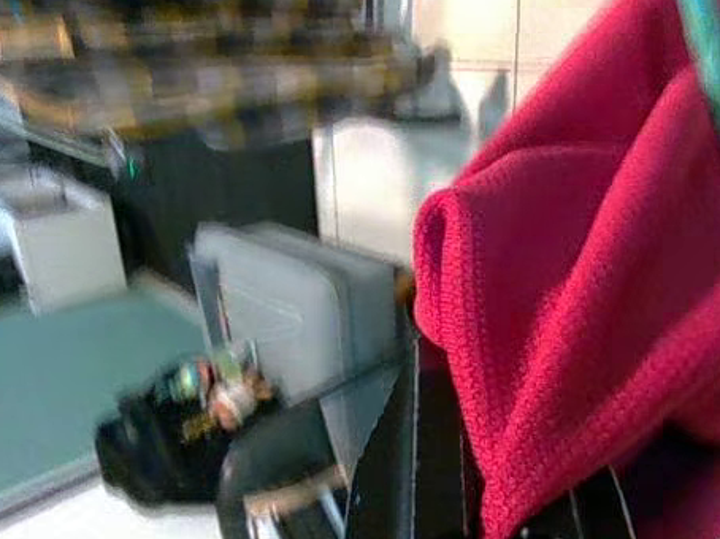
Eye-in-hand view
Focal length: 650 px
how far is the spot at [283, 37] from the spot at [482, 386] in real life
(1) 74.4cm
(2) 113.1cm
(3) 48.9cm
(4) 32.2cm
(2)
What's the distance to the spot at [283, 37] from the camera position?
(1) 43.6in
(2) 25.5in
(1)
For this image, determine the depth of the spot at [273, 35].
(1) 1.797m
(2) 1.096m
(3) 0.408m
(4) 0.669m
(2)
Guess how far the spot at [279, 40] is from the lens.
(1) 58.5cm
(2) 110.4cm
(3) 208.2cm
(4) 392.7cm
(2)
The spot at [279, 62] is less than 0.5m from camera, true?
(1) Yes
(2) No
(2)
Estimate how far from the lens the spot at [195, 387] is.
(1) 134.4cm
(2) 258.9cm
(1)
